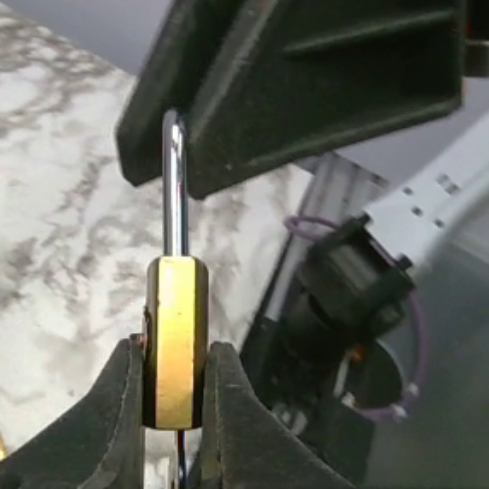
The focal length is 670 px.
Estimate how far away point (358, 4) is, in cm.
15.4
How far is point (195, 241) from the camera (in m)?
0.67
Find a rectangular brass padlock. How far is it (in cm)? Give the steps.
Position in the image: (176, 301)
Edge pixels: (174, 430), (177, 257)
Apparent size = √((177 − 174)² + (430 − 257)²) = 173 px
Actual size ≈ 3.1 cm
Distance from the camera = focal length × actual size ÷ apparent size = 670 × 3.1 ÷ 173 = 12.0 cm
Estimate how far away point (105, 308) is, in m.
0.58
